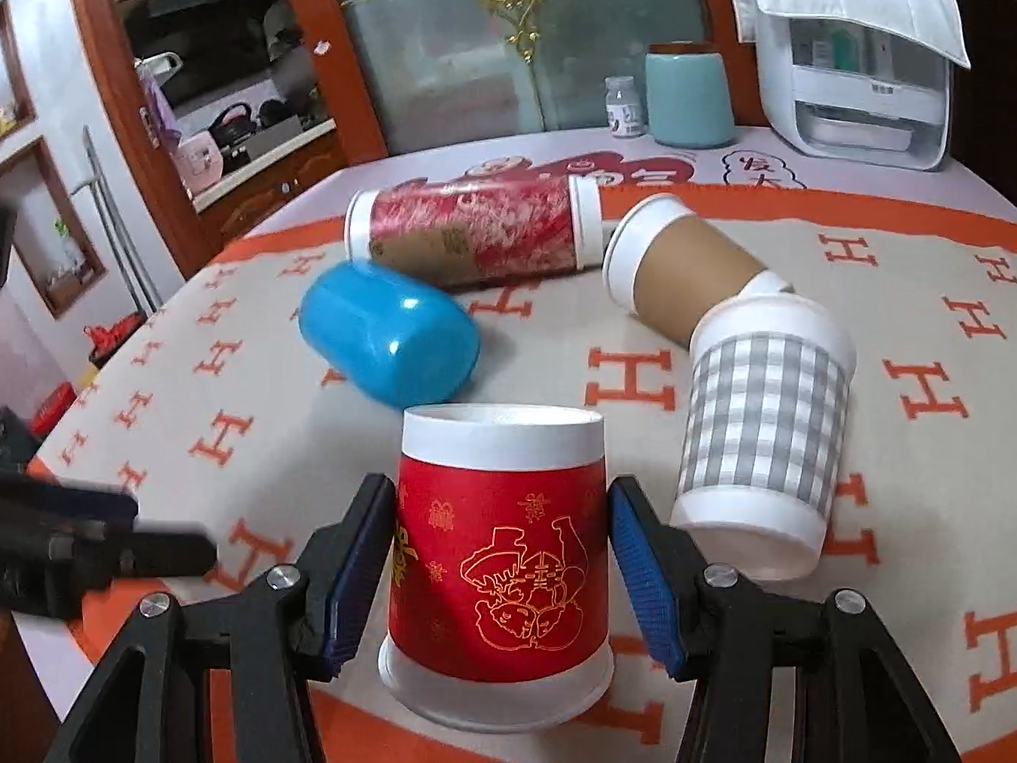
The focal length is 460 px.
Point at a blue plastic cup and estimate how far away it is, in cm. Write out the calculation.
Pixel: (385, 328)
Endpoints: (360, 388), (414, 280)
Size in the image = sqrt((414 - 360)**2 + (388 - 280)**2) = 121 px
Actual size ~ 6.5 cm
Distance from the camera = focal length * actual size / size in the image = 460 * 6.5 / 121 = 24.7 cm
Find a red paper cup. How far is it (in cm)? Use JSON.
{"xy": [498, 610], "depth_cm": 9.3}
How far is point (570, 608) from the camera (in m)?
0.10
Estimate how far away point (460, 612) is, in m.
0.10
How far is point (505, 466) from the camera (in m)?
0.10
